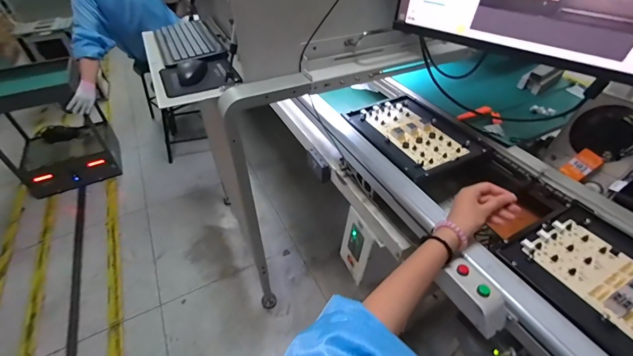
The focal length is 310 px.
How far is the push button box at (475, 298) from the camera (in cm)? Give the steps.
Edge pixels: (447, 266), (503, 327)
Real size ~ 12.8 cm
Size in the image = sqrt((503 - 447)**2 + (327 - 266)**2) = 83 px
Distance = focal length * real size / size in the image = 310 * 12.8 / 83 = 47.8 cm
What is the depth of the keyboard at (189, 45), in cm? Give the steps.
Edge pixels: (163, 63), (223, 45)
Real size ~ 18.0 cm
Size in the image = sqrt((223 - 163)**2 + (63 - 45)**2) = 63 px
Distance = focal length * real size / size in the image = 310 * 18.0 / 63 = 88.6 cm
